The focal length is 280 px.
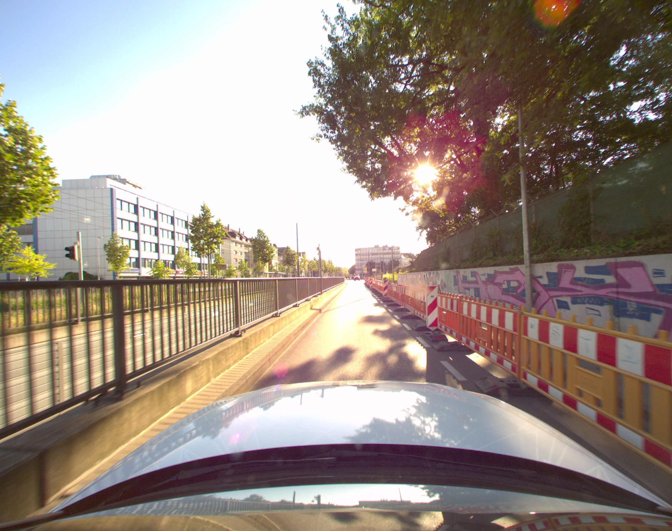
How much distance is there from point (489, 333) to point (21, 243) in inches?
1113

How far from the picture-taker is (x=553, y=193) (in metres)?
8.72

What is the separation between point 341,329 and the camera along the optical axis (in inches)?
312

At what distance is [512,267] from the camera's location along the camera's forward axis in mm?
8252

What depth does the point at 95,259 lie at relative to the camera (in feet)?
163

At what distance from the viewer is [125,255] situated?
27867mm

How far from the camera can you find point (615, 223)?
660 centimetres

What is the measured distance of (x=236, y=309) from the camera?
4.94 metres

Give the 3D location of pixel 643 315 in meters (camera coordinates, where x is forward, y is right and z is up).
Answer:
(4.40, 5.20, -0.83)

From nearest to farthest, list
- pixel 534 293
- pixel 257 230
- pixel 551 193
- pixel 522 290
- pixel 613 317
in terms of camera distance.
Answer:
pixel 613 317
pixel 534 293
pixel 522 290
pixel 551 193
pixel 257 230

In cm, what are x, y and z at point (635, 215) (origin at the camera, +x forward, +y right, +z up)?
(610, 695, 113)

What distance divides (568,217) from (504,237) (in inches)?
149

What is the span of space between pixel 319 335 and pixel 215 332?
325 cm

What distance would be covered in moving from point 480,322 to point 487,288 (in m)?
5.91

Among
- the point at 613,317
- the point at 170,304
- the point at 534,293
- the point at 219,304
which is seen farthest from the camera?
the point at 534,293

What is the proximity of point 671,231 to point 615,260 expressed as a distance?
158 cm

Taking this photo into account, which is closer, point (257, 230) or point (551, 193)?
point (551, 193)

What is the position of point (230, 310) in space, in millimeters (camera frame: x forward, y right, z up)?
(4781, -1764, -770)

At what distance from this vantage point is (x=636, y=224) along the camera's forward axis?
6023 mm

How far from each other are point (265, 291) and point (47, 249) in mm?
64652

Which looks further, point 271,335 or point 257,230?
point 257,230

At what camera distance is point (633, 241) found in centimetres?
498
